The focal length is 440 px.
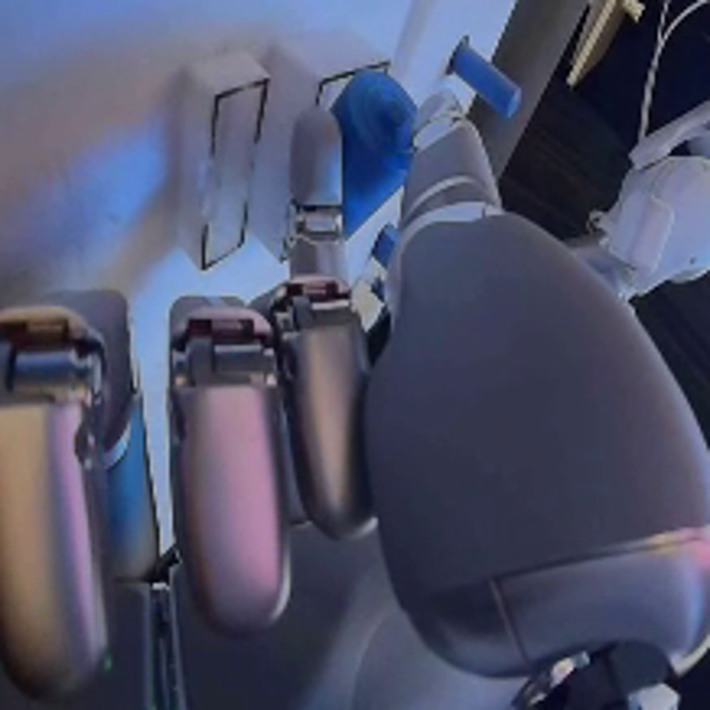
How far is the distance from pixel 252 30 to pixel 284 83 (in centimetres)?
1.5

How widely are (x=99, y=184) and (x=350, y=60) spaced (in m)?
0.08

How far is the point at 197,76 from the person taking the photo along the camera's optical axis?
0.10 m

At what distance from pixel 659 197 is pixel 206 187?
12.79 inches

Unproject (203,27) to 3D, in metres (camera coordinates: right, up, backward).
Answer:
(-0.039, 0.063, -0.092)

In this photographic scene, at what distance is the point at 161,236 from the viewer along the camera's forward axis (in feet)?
0.42

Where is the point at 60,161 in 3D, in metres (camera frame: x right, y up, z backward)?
(-0.069, 0.032, -0.084)

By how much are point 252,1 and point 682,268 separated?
0.35 meters

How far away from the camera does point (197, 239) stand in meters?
0.13

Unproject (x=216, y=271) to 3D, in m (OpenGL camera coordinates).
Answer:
(-0.055, 0.025, -0.167)

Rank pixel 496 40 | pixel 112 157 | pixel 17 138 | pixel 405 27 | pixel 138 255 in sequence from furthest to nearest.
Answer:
pixel 496 40, pixel 405 27, pixel 138 255, pixel 112 157, pixel 17 138

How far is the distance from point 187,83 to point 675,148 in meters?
0.39

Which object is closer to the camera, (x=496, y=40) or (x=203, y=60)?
(x=203, y=60)

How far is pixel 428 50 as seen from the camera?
0.592 feet

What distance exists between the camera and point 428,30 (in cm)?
17.2

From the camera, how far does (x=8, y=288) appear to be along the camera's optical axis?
0.09 metres

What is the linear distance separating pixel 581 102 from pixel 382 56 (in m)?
2.64

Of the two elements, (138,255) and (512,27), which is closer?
(138,255)

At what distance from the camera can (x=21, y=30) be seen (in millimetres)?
59

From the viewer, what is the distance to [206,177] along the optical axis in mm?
113

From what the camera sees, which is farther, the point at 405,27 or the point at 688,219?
the point at 688,219

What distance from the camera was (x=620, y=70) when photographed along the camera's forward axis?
1944 mm

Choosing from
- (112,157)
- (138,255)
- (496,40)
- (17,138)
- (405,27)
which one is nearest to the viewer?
(17,138)
